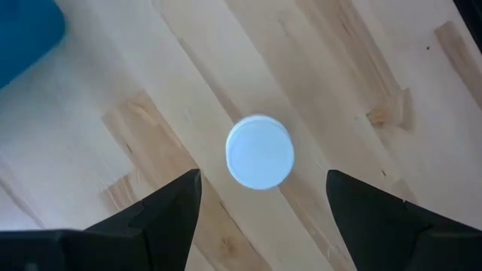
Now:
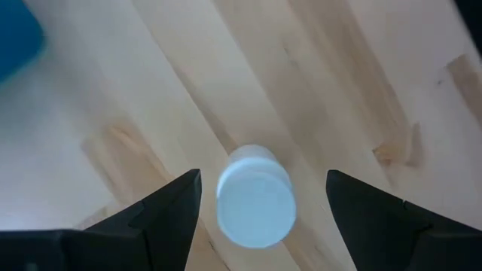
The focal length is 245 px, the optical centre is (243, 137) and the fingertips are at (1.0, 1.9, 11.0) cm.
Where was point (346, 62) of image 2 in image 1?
[338, 33]
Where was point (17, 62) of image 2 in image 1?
[44, 47]
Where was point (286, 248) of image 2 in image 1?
[283, 195]
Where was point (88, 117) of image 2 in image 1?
[107, 93]
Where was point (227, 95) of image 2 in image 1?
[231, 68]
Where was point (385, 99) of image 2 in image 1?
[376, 66]
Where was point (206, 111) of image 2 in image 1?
[213, 84]
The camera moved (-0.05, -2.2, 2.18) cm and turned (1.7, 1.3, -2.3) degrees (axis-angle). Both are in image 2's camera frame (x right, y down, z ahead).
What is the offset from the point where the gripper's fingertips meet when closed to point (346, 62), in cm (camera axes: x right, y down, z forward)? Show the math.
Same point in image 1: (338, 33)
Lens distortion: small
Corrected for the turn = (338, 33) rotated by (-1.7, -1.3, 2.3) degrees = (334, 46)
Parallax in y = 46 − 62 = -16 px
Pixels from centre = 46 − 137 = -91 px
Depth = (focal length × move down − pixels from centre × move ahead) / parallax = (245 × (-2.2) − (-91) × 2.18) / (-16) = (-539 − (-198.38)) / (-16) = -340.62 / (-16) = 21.3 cm
Right of the camera = (x − centre x) × depth / focal length = (346 − 243) × 21.3 / 245 = 9.0 cm
Down from the camera = (y − centre y) × depth / focal length = (62 − 137) × 21.3 / 245 = -6.5 cm
From the fingertips = (right, down, depth) − fingertips = (9.0, -6.5, 21.3) − (1.0, 1.9, 11.0) = (8.0, -8.4, 10.3) cm
Is that point where the fingertips would close? no
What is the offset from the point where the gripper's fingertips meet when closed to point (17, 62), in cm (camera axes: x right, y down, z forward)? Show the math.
Same point in image 1: (44, 47)
Lens distortion: small
Corrected for the turn = (44, 47) rotated by (-1.7, -1.3, 2.3) degrees = (41, 46)
Parallax in x = 41 − 17 = 24 px
Pixels from centre = 41 − 243 = -202 px
Depth = (focal length × move right − pixels from centre × move ahead) / parallax = (245 × (-0.05) − (-202) × 2.18) / 24 = (-12.25 − (-440.36)) / 24 = 428.11 / 24 = 17.8 cm
Right of the camera ≈ -16.6 cm
Down from the camera ≈ -5.5 cm
From the fingertips = (right, down, depth) − fingertips = (-16.6, -5.5, 17.8) − (1.0, 1.9, 11.0) = (-17.6, -7.4, 6.8) cm
Is that point where the fingertips would close? no
